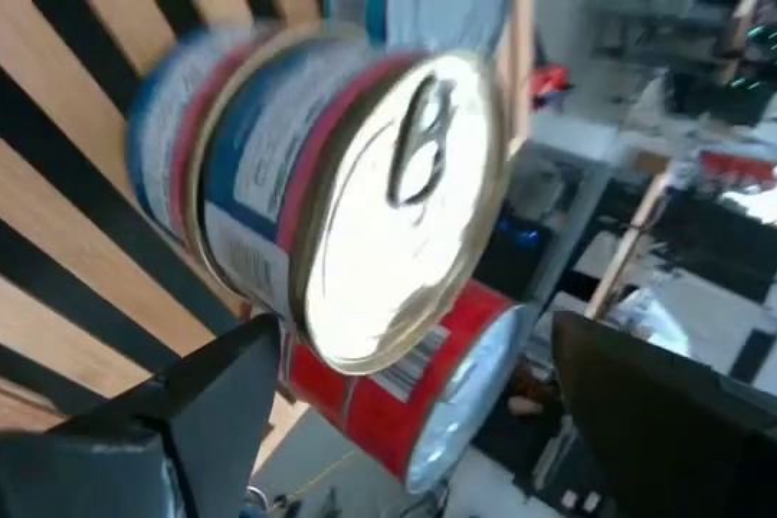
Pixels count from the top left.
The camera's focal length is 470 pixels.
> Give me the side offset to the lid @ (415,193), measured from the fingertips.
0.3 centimetres right
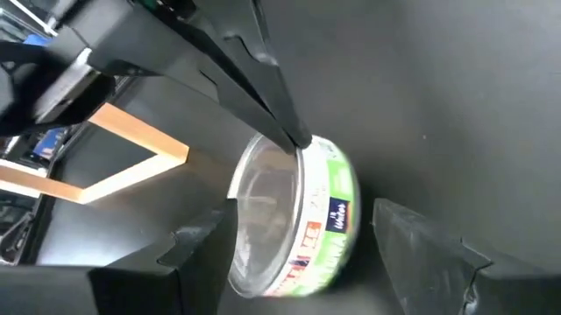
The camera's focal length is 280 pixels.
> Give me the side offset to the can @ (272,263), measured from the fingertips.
1.5 centimetres left
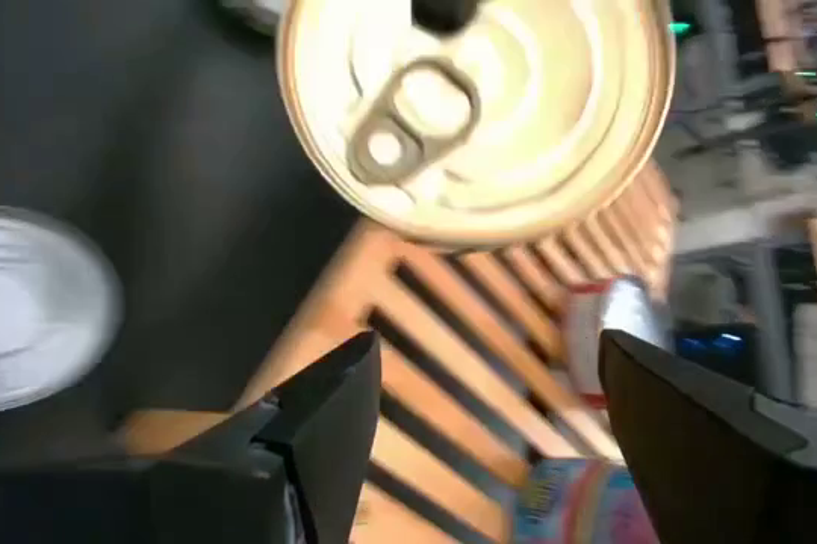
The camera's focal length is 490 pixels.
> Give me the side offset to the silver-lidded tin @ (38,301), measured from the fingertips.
18.7 centimetres left
